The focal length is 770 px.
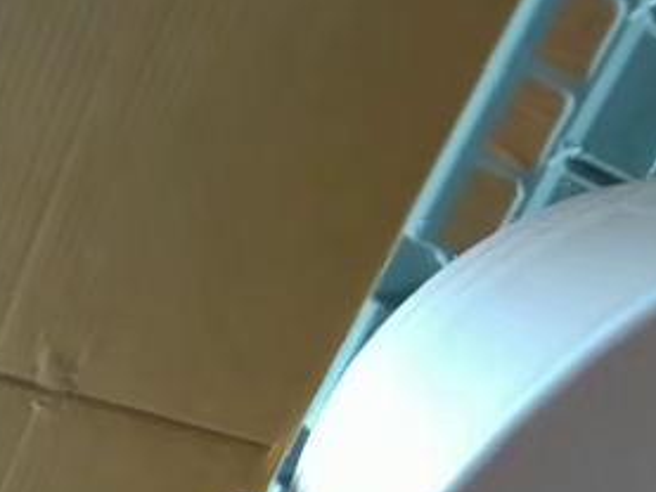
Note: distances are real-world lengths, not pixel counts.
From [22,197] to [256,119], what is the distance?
0.487 feet

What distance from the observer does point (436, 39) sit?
487 millimetres

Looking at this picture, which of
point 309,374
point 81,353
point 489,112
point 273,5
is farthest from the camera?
point 309,374

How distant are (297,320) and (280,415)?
7.7cm

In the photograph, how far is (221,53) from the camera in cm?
45.1

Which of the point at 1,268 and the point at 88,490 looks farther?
the point at 88,490

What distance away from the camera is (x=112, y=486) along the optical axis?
539 millimetres

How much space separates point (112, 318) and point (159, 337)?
0.034m

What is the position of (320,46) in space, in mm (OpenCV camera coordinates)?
(-5, -120, 467)

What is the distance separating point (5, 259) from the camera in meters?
0.457

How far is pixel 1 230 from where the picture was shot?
451 millimetres

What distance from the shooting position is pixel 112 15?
0.426 m

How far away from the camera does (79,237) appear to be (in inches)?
18.34

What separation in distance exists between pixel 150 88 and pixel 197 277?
4.95 inches

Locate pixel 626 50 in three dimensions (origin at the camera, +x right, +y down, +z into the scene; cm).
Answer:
(11.5, -7.5, 30.8)

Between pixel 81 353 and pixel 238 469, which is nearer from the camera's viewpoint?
pixel 81 353

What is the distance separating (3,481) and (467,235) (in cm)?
37.8

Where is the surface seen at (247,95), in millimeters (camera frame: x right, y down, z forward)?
(-49, -90, 465)

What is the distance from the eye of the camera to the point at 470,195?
319 millimetres

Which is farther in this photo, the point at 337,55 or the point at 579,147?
the point at 337,55

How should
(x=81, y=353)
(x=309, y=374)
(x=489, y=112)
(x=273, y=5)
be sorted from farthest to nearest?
1. (x=309, y=374)
2. (x=81, y=353)
3. (x=273, y=5)
4. (x=489, y=112)

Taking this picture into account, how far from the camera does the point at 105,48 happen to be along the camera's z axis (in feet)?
1.414

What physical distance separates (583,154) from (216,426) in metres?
0.336
